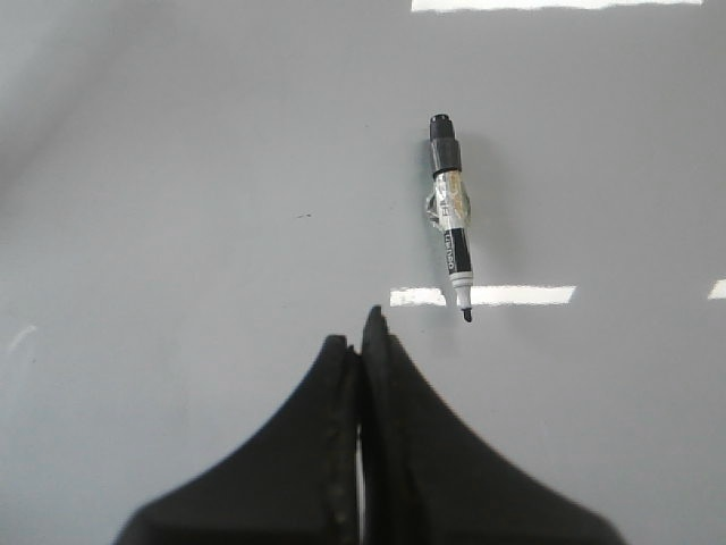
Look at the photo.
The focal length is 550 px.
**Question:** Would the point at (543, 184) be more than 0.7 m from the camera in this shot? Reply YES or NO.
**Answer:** NO

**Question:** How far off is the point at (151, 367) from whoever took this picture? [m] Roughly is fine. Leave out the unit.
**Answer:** 0.36

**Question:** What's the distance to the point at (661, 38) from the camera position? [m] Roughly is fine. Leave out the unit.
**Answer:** 0.41

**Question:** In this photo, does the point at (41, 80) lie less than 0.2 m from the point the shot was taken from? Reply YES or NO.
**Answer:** NO

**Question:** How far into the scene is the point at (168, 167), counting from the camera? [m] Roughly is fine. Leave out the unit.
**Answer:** 0.38

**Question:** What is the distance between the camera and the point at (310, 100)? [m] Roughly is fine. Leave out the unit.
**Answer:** 0.40

